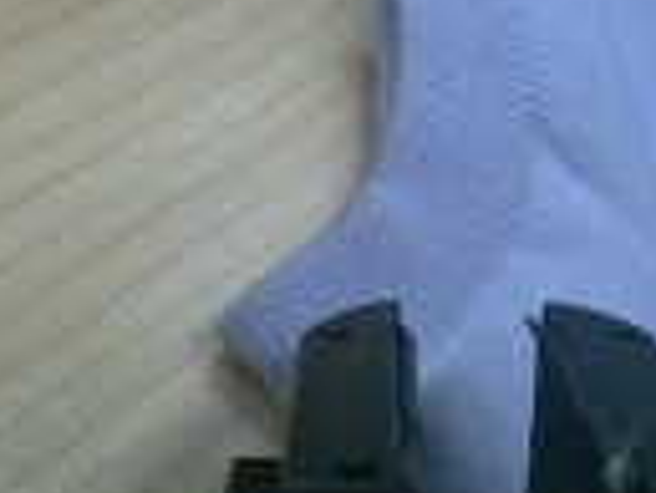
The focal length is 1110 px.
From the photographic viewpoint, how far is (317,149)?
137 millimetres

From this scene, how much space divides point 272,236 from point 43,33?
40mm

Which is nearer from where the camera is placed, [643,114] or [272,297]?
[272,297]

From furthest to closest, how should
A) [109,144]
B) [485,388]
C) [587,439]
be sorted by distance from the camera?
[109,144] → [485,388] → [587,439]

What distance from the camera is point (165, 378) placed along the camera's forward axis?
0.117m

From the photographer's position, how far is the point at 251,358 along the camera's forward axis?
11.3 centimetres

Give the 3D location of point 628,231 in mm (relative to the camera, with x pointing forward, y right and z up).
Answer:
(125, 34, 2)

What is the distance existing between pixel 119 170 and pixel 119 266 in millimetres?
13

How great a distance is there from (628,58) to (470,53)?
29 mm

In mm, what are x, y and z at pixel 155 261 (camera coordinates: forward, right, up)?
(125, -19, -2)

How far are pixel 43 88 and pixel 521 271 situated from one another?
0.204ft

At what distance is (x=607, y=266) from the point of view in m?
0.118

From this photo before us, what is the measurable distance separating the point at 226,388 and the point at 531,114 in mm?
46

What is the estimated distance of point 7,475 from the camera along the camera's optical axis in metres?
0.109

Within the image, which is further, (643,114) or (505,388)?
(643,114)

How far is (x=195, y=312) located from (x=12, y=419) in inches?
0.89

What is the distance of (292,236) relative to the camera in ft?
0.424

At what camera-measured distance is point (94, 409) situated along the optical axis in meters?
0.114

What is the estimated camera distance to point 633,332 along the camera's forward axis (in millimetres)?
89

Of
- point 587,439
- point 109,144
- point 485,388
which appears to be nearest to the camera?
point 587,439

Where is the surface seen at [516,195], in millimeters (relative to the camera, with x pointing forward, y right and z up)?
(117, 20, 5)

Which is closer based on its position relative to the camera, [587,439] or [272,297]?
[587,439]

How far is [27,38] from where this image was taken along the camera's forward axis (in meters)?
0.140
